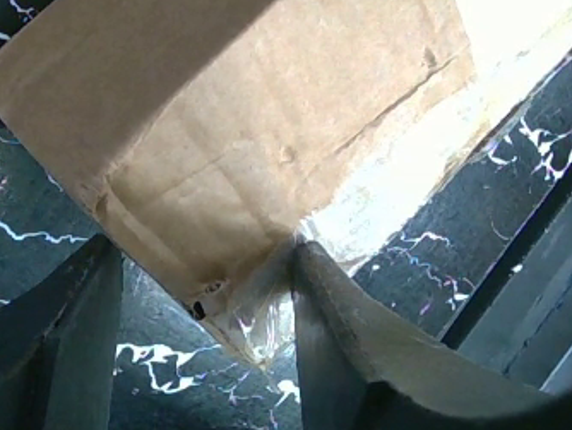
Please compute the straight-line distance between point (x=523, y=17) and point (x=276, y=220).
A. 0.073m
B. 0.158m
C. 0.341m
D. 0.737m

A

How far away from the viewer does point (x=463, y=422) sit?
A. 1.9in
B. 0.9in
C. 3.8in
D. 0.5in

A

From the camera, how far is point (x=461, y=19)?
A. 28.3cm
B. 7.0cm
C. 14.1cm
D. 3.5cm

C

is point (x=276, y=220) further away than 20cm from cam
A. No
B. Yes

A

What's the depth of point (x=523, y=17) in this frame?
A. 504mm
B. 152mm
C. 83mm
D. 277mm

B

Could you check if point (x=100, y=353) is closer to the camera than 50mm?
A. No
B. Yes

A

